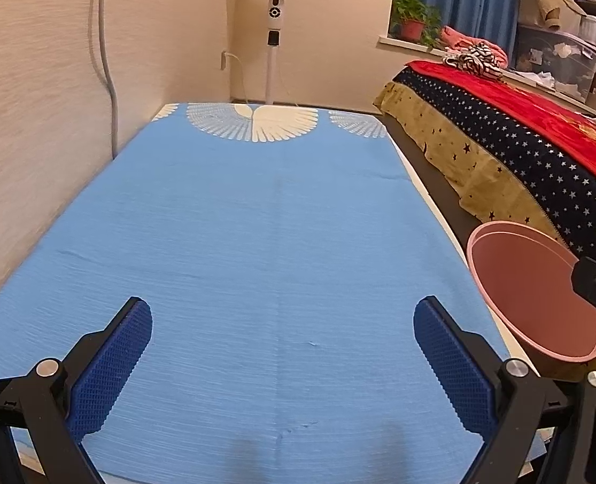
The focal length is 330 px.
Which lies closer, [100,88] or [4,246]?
[4,246]

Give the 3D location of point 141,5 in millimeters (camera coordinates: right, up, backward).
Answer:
(-265, 396, -405)

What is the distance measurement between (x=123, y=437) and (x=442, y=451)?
20.6 cm

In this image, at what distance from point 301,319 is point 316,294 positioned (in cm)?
3.1

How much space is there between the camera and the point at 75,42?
0.270m

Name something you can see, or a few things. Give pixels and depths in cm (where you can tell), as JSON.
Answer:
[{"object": "grey cable", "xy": [101, 18]}, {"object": "blue tablecloth", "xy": [263, 264], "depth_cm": 31.0}]

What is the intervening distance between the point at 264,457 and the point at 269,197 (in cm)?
29.8

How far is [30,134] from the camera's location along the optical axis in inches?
9.37

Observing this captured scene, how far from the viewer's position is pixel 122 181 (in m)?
0.385

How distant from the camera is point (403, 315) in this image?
0.272 meters

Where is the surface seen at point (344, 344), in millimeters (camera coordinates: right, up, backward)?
(36, -80, -246)

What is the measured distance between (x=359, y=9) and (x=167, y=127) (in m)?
1.332

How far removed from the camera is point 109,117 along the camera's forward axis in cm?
40.6

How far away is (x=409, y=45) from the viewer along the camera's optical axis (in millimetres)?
1439

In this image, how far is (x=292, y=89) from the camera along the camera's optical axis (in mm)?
1563

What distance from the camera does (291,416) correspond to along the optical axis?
194 mm

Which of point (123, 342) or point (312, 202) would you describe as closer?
point (123, 342)

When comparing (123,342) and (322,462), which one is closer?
(123,342)
